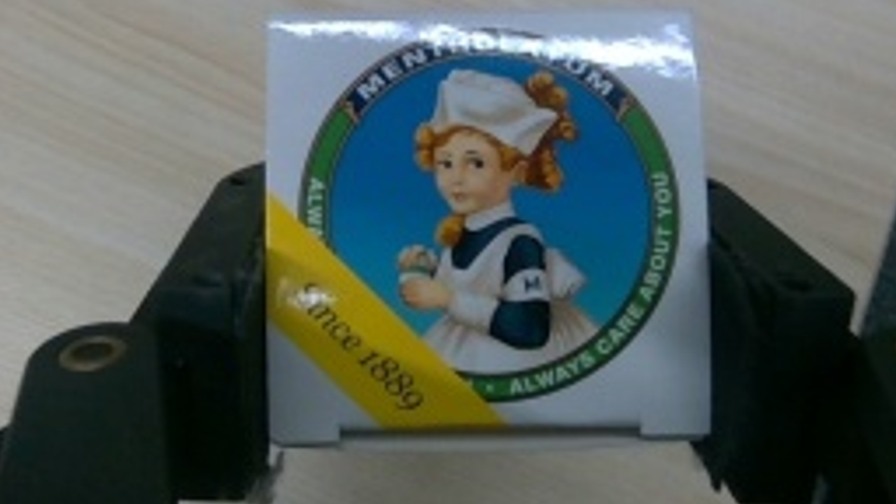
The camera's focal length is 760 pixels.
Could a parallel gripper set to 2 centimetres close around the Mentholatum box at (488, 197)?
No
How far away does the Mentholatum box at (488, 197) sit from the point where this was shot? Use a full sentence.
The camera sees the Mentholatum box at (488, 197) at a depth of 8.1 centimetres.
